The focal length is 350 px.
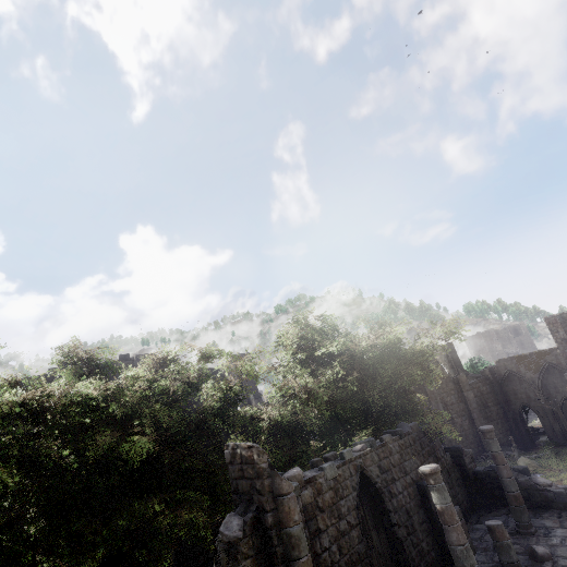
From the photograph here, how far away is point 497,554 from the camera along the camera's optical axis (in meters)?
12.9

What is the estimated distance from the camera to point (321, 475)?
11.1 metres

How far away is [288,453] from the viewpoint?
16.2m

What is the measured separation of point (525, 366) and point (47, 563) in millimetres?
48803

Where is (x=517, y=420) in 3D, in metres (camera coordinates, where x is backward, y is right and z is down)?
(-43.57, 27.21, 16.04)

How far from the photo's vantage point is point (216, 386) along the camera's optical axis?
1308 centimetres

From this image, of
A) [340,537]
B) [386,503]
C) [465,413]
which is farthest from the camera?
[465,413]

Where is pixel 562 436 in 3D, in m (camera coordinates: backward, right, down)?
(-41.13, 30.34, 16.79)

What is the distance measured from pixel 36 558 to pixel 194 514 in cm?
480

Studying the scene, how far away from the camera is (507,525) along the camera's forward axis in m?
16.3

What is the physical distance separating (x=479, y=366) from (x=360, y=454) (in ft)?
171

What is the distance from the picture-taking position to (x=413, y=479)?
15070 mm

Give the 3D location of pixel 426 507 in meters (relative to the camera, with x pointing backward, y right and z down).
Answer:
(-14.71, 5.63, 8.92)

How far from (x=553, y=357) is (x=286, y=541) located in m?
45.7

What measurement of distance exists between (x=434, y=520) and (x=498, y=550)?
2.22 metres

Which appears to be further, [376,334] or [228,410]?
[376,334]

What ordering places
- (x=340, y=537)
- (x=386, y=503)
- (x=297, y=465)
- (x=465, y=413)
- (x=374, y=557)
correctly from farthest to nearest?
(x=465, y=413) → (x=297, y=465) → (x=386, y=503) → (x=374, y=557) → (x=340, y=537)

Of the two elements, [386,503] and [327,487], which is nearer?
[327,487]

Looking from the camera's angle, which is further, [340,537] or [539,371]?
[539,371]

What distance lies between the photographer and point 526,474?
17959 mm

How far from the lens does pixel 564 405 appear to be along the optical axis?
41726 millimetres

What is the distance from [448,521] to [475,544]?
6.72 meters

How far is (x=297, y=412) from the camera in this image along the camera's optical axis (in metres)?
18.9
